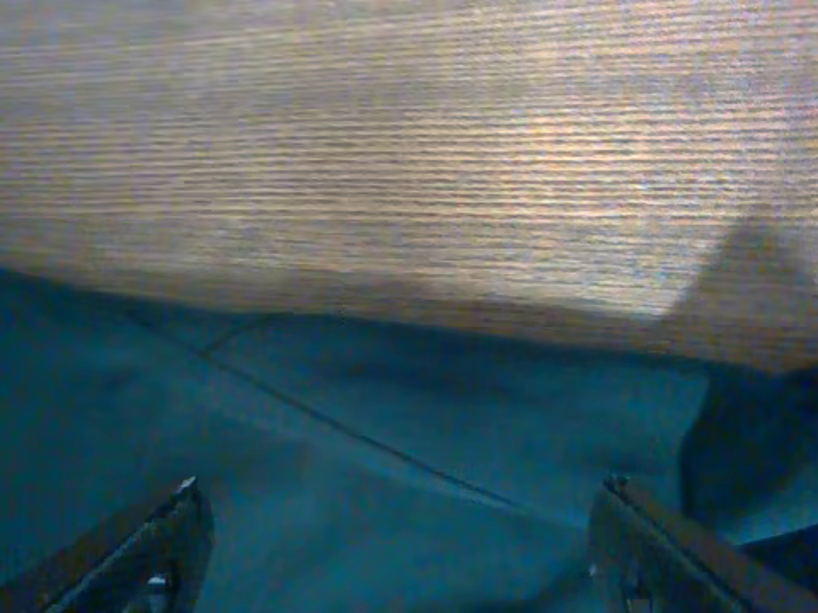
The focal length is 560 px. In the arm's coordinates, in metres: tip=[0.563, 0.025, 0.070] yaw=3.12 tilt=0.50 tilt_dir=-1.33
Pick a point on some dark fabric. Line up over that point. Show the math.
Dark fabric: pixel (399, 450)
Spot straight below the gripper: (430, 436)
Error right in the picture ~ -0.010 m
Error up in the picture ~ -0.004 m
Picture right, in the arm's axes = (cos(yaw), sin(yaw)) = (cos(3.12), sin(3.12)) = (-1.000, 0.022)
Picture up, in the arm's axes = (-sin(yaw), cos(yaw)) = (-0.022, -1.000)
Move = error right * picture right + error up * picture up = -0.010 * (-1.000, 0.022) + (-0.004) * (-0.022, -1.000) = (0.010, 0.004) m
New position = tip + move = (0.563, 0.025) + (0.010, 0.004) = (0.573, 0.029) m
Length of the move = sqrt(0.010**2 + 0.004**2) = 0.011 m
Lined up before moving (within 0.02 m)? 0.011 < 0.02, so yes
